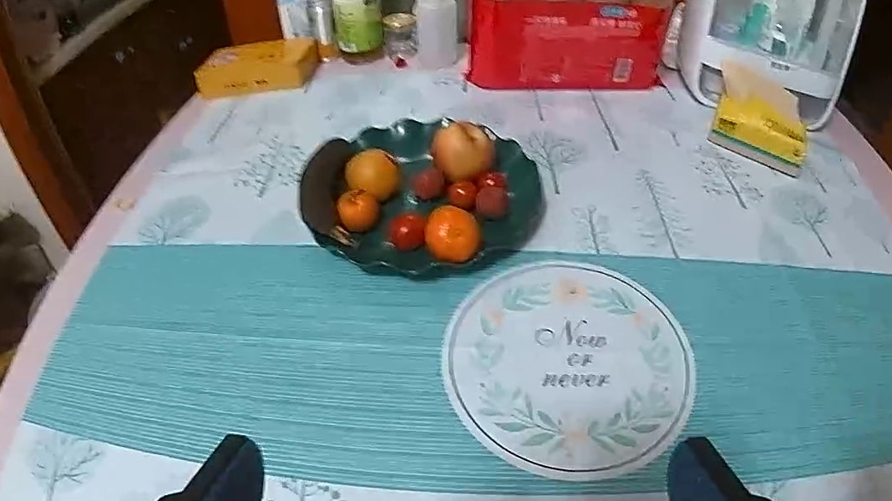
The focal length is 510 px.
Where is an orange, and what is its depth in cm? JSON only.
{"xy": [451, 232], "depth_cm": 41.9}
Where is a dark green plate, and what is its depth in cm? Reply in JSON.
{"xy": [521, 227], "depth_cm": 45.3}
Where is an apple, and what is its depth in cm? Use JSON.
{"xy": [463, 148], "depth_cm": 48.3}
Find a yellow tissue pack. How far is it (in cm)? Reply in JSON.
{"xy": [754, 130], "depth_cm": 55.4}
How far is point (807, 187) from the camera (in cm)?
55.0
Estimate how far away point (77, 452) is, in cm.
32.8
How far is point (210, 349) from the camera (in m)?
0.399
